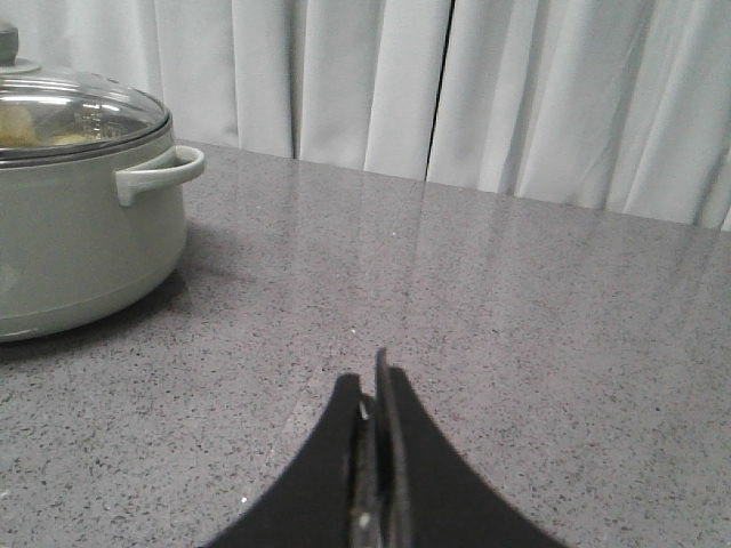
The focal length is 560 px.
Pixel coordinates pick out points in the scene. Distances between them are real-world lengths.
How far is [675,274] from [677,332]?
13.0cm

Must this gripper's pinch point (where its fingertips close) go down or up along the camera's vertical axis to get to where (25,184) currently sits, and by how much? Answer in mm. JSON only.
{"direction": "up", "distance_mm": 77}

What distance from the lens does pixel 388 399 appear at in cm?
9.9

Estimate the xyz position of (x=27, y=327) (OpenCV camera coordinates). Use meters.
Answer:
(-0.217, 0.043, 0.369)

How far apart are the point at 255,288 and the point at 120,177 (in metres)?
0.158

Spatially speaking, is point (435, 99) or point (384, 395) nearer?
point (384, 395)

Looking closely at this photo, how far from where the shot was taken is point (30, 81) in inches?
18.04

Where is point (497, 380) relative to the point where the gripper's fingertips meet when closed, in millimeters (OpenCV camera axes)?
(95, 55, 290)

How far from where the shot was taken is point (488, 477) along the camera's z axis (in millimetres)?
325

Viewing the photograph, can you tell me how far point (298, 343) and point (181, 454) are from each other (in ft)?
0.416

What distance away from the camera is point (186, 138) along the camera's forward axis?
86.7cm

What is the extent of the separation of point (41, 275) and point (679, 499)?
1.330ft

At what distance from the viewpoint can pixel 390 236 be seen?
2.026 ft

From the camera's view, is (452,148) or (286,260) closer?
(286,260)

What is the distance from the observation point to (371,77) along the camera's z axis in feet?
2.545

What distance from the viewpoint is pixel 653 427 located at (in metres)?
0.378

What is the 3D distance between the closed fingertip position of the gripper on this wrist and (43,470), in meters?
0.265

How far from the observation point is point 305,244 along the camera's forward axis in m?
0.580

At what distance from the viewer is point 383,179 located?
2.598 ft

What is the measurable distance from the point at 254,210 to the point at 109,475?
386 millimetres

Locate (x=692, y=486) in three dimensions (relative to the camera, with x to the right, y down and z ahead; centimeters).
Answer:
(19.5, 13.3, 33.4)

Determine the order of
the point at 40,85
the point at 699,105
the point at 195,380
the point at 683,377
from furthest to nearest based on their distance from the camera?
the point at 699,105 > the point at 40,85 > the point at 683,377 > the point at 195,380

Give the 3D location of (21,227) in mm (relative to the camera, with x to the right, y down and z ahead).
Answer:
(-204, -20, 340)

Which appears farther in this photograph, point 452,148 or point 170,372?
point 452,148

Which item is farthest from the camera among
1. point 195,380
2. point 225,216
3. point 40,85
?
point 225,216

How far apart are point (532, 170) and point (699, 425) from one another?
0.442 meters

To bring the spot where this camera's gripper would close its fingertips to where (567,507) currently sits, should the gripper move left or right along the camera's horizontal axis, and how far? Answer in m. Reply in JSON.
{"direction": "right", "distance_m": 0.110}
